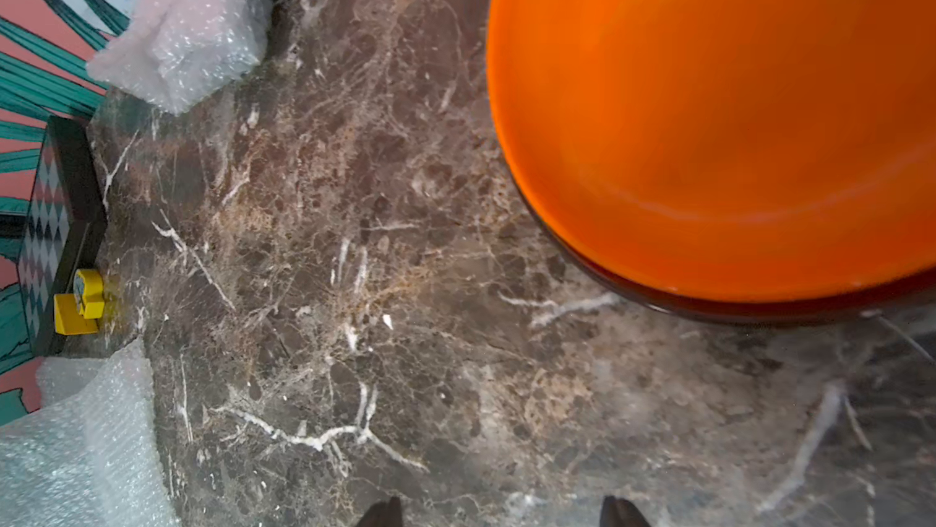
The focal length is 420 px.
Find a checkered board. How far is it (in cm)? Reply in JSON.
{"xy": [64, 218], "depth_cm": 44.6}
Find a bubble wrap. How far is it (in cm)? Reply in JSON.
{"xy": [192, 40], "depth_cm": 24.4}
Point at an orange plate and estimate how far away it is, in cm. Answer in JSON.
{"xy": [794, 95], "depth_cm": 10.7}
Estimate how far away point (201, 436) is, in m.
0.337
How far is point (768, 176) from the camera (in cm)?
11.0
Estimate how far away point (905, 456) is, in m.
0.106
